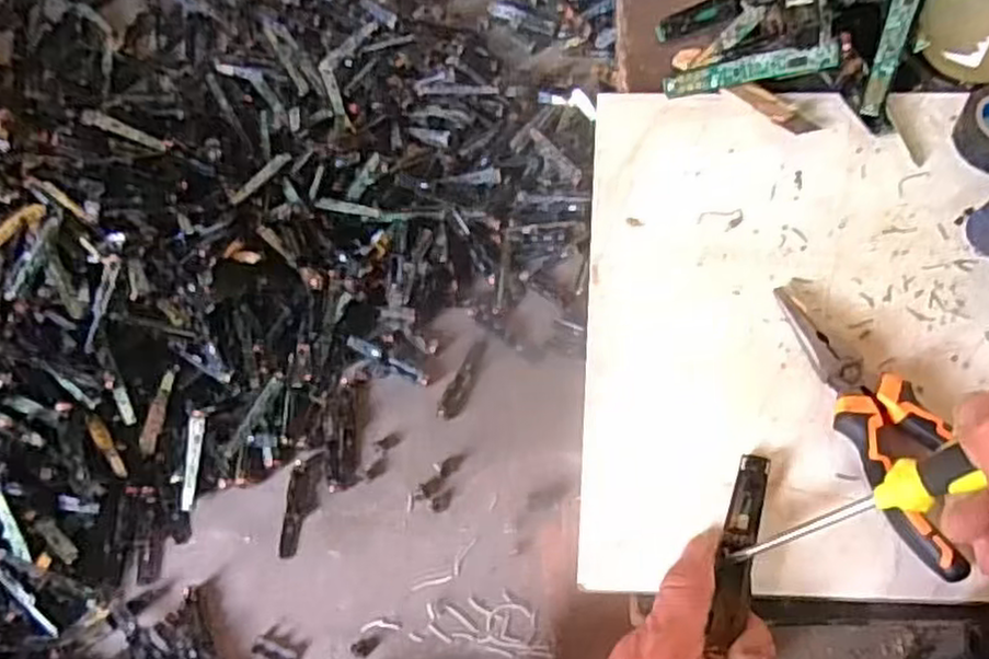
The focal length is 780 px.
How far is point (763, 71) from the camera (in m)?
0.453
